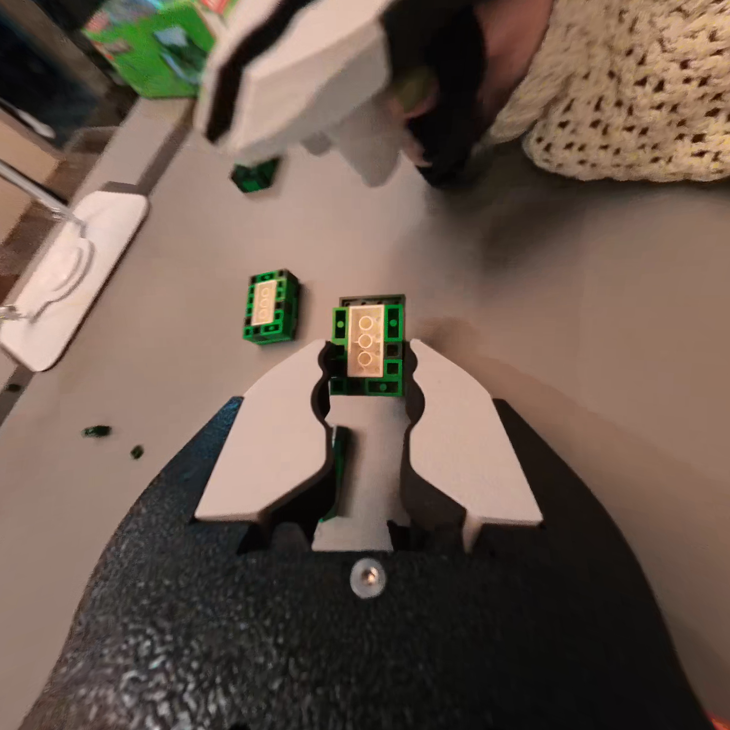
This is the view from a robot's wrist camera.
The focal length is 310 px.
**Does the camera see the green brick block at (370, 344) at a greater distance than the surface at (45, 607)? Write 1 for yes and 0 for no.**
0

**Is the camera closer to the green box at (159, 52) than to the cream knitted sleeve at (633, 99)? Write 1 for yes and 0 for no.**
0

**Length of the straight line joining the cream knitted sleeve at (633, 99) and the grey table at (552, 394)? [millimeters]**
130 mm

